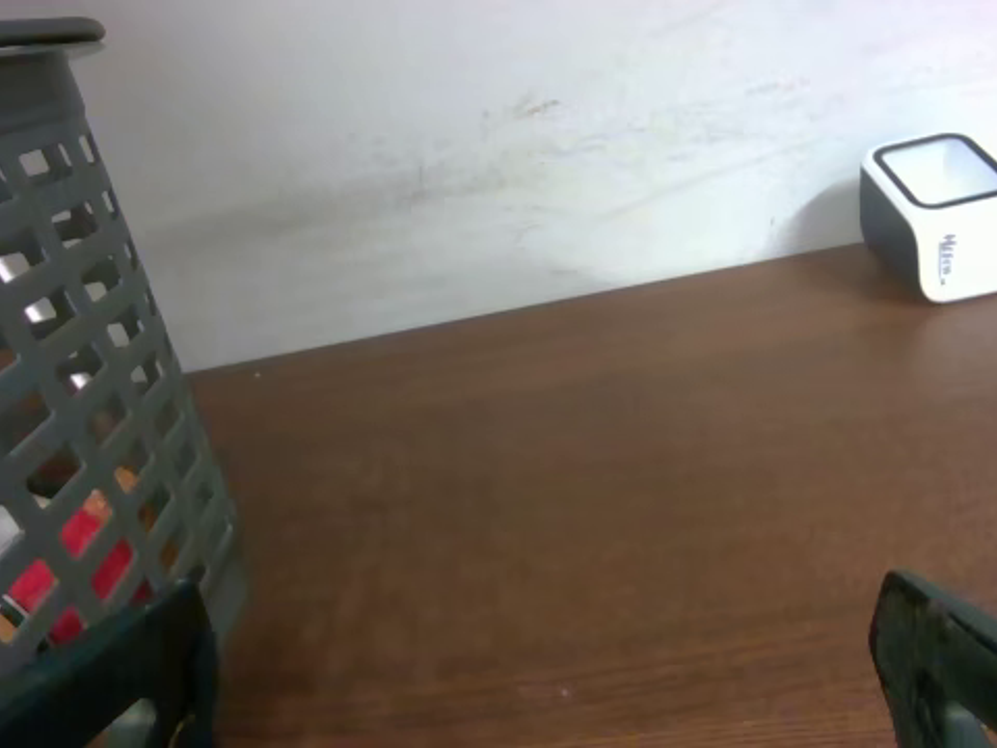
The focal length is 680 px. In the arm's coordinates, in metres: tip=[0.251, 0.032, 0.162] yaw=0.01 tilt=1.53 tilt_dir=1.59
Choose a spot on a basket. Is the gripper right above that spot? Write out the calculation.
Basket: pixel (23, 416)
Where the gripper would land: below the image
Gap right in the image ~ -0.190 m
Gap up in the image ~ 0.131 m
Image right, in the arm's axes = (cos(yaw), sin(yaw)) = (cos(0.01), sin(0.01)) = (1.000, 0.010)
Image up, in the arm's axes = (-sin(yaw), cos(yaw)) = (-0.010, 1.000)
Move = gap right * image right + gap up * image up = -0.190 * (1.000, 0.010) + 0.131 * (-0.010, 1.000) = (-0.191, 0.129) m
New position = tip + move = (0.251, 0.032) + (-0.191, 0.129) = (0.060, 0.161) m
Distance to move = sqrt((-0.191)**2 + 0.129**2) = 0.230 m
Lined up (within 0.02 m)? 0.230 >= 0.02, so no
